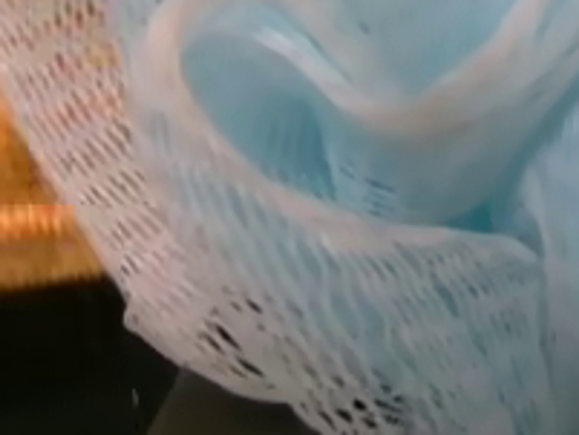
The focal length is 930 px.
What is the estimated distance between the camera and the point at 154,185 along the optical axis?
0.257ft

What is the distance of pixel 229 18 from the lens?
0.076 m

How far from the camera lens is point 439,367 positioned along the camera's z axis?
7.1 cm

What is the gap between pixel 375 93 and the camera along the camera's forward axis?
0.242ft

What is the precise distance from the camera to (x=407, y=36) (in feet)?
0.245

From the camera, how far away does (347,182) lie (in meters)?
0.076

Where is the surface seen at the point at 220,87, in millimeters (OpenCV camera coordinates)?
(-5, -10, 77)

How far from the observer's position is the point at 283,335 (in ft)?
0.246

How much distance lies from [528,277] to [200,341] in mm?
27

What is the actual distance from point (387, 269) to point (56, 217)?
0.523 ft

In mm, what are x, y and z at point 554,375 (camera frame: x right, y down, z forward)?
(20, 12, 70)

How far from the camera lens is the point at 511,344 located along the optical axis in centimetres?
7.0

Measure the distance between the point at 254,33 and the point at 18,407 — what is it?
0.220 metres

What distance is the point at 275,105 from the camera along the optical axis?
0.076 m

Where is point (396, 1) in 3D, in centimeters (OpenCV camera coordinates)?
(0.9, -1.8, 7.5)
